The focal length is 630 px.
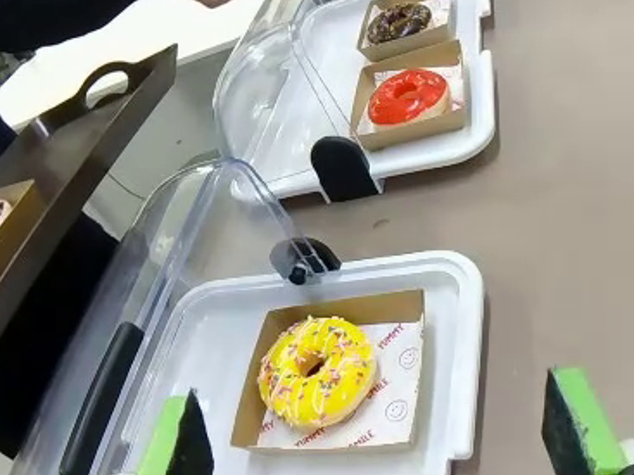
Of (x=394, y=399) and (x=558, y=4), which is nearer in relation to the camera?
(x=394, y=399)

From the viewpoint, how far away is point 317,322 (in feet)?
1.633

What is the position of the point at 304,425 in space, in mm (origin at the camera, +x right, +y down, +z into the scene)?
(-10, 139, 448)

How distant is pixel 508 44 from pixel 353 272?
383mm

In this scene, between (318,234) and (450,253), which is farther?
(318,234)

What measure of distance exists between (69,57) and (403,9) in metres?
1.141

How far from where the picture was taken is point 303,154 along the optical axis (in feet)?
2.371

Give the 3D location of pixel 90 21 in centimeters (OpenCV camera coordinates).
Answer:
(-27.4, -25.4, 68.4)

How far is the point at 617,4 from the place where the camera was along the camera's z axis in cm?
68.2

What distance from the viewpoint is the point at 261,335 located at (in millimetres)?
515

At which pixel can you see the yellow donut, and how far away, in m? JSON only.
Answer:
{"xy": [318, 367], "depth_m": 0.488}

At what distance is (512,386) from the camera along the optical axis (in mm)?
425

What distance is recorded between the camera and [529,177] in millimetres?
556

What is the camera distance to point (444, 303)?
480 mm

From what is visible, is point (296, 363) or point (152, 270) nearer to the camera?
point (152, 270)

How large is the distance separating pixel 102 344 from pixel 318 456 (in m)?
0.182

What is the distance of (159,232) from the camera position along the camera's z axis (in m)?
0.411

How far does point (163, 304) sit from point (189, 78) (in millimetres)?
1166
